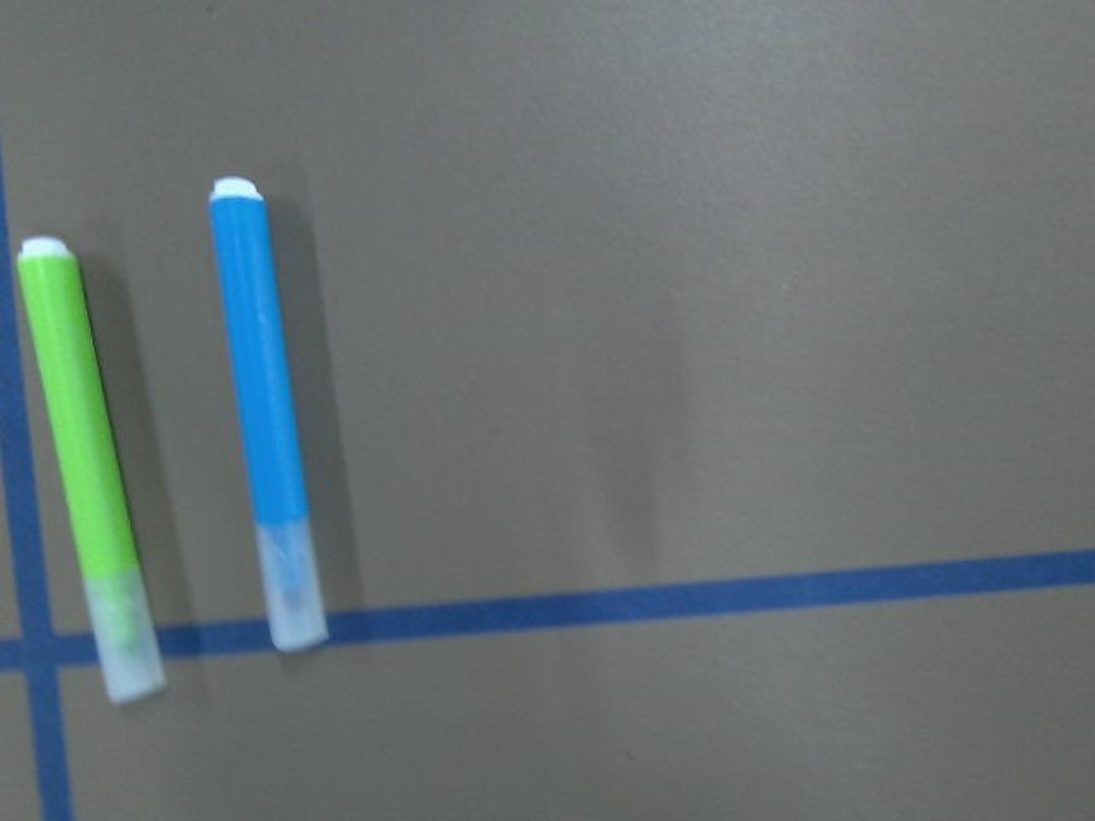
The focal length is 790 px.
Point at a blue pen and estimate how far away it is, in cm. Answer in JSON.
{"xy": [236, 209], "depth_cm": 22.7}
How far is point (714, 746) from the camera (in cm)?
23.6
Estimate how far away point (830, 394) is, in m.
0.23
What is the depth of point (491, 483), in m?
0.24
